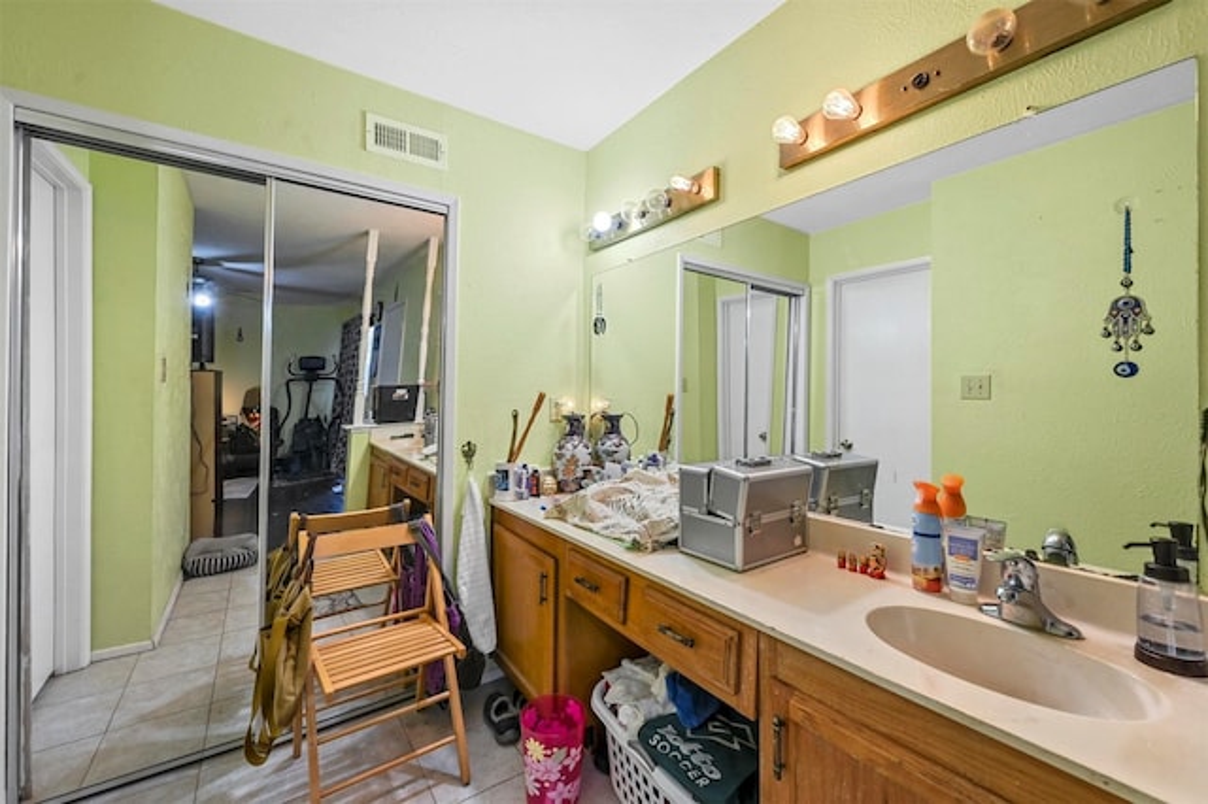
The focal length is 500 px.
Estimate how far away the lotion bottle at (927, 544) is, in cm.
119.8
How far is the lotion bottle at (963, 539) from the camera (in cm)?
114.4
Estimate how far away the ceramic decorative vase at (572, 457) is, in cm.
234.4
